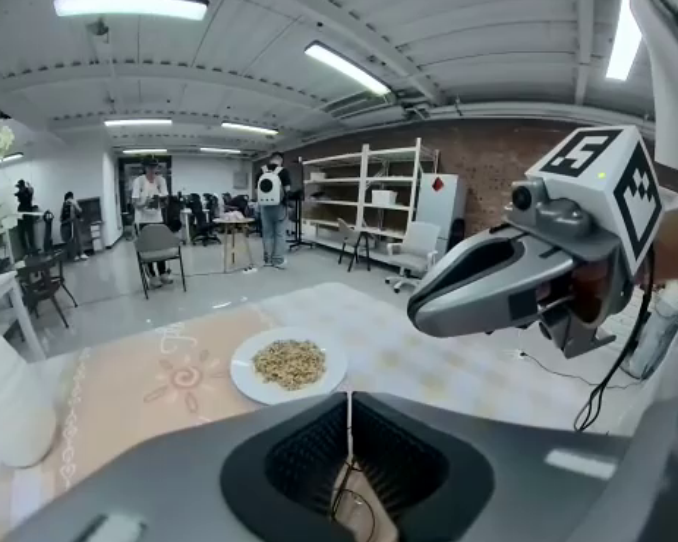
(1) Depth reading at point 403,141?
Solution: 351 cm
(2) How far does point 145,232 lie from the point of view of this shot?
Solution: 184 cm
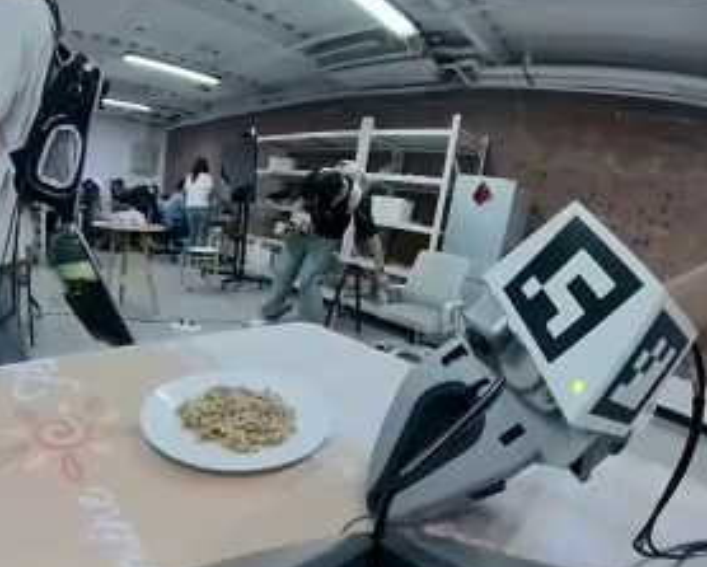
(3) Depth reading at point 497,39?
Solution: 317 cm
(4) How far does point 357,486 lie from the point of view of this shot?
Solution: 24 cm
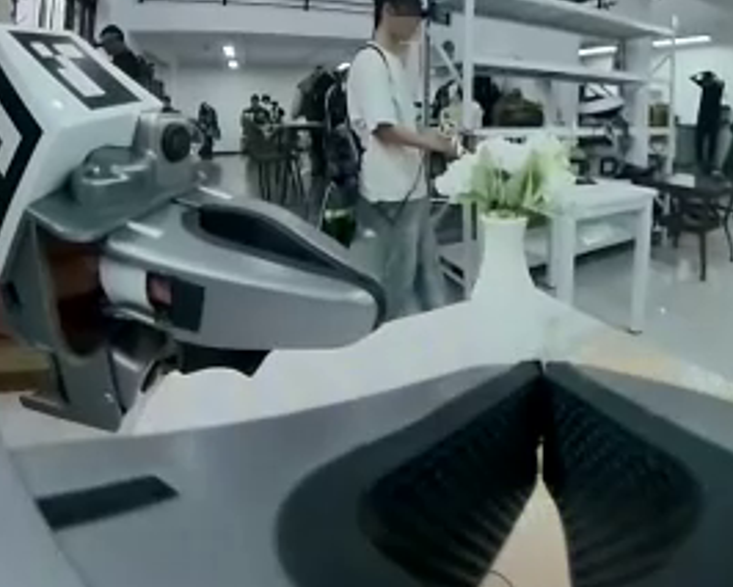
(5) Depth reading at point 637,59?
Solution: 247 cm
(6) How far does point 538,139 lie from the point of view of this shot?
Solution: 43 cm
